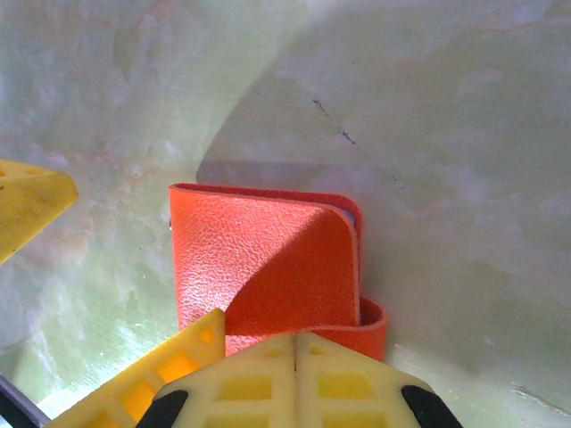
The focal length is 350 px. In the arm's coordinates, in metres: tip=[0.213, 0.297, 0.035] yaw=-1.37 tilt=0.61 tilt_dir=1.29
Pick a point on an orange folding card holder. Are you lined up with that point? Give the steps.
Orange folding card holder: pixel (270, 258)
Where the gripper would land, going straight down: (312, 333)
Gap right in the image ≈ -0.013 m
Gap up in the image ≈ 0.022 m
Image right, in the arm's axes = (cos(yaw), sin(yaw)) = (cos(-1.37), sin(-1.37)) = (0.199, -0.980)
Image up, in the arm's axes = (-sin(yaw), cos(yaw)) = (0.980, 0.199)
Move = gap right × image right + gap up × image up = -0.013 × (0.199, -0.980) + 0.022 × (0.980, 0.199) = (0.019, 0.017) m
Goal = tip + move = (0.213, 0.297) + (0.019, 0.017) = (0.232, 0.314) m
Length of the move = √(0.019² + 0.017²) = 0.025 m
Lined up (within 0.02 m)? 0.025 ≥ 0.02, so no
